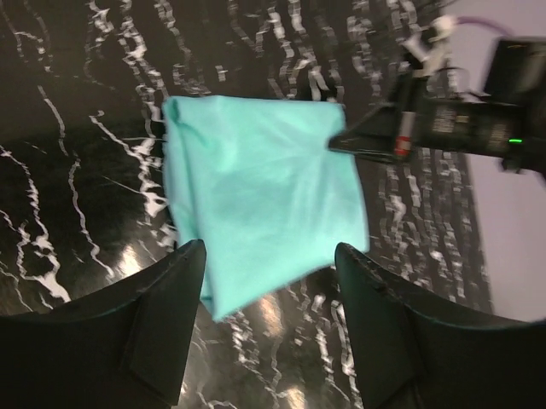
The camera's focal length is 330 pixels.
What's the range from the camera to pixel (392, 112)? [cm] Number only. 39.1
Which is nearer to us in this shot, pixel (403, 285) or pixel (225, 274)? pixel (403, 285)
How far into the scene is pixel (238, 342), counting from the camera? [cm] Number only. 34.5
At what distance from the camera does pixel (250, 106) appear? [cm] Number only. 33.7
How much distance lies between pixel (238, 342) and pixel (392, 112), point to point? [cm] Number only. 31.2
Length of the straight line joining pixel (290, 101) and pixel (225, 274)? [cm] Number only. 20.7
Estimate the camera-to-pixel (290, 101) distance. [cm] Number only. 37.7
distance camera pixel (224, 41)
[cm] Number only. 34.3
